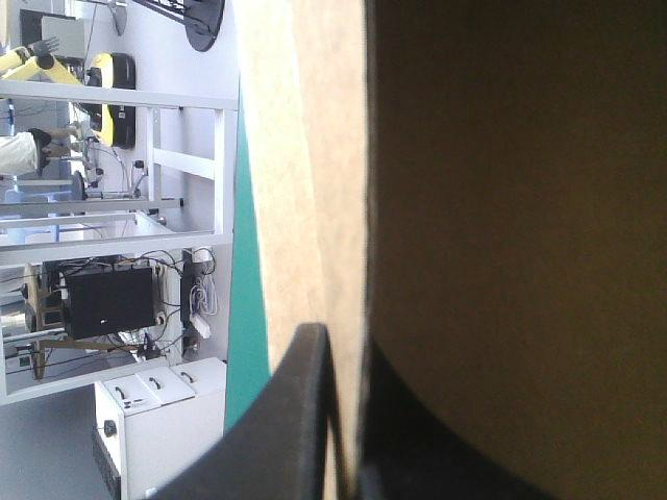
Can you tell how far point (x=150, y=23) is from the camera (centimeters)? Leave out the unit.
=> 305.7
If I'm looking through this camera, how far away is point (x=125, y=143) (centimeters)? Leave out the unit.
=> 331.7
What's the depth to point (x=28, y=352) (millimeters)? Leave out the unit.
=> 2592
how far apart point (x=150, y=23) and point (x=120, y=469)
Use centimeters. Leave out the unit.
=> 241.1
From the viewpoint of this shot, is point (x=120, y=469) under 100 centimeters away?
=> No
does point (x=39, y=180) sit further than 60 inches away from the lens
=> Yes
